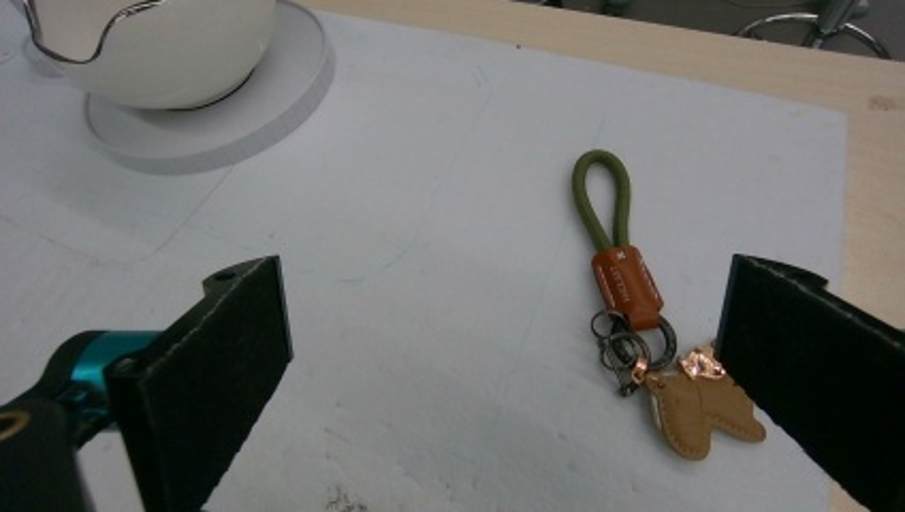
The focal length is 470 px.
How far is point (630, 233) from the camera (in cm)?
23.3
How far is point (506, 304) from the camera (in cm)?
22.0
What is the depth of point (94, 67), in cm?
23.4
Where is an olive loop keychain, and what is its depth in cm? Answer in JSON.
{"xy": [632, 299], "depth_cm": 20.2}
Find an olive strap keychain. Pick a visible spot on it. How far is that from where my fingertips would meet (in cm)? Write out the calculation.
Where the fingertips would meet: pixel (489, 282), depth ≈ 11.2 cm
Olive strap keychain: pixel (699, 402), depth ≈ 18.3 cm
Forward = object depth - fingertip depth = 18.3 - 11.2 = 7.1 cm
Right of the fingertips ≈ 8.9 cm
Down from the fingertips ≈ 5.2 cm
Straight-line distance = sqrt(forward^2 + right^2 + down^2) = sqrt(7.1^2 + 8.9^2 + 5.2^2) = 12.5 cm
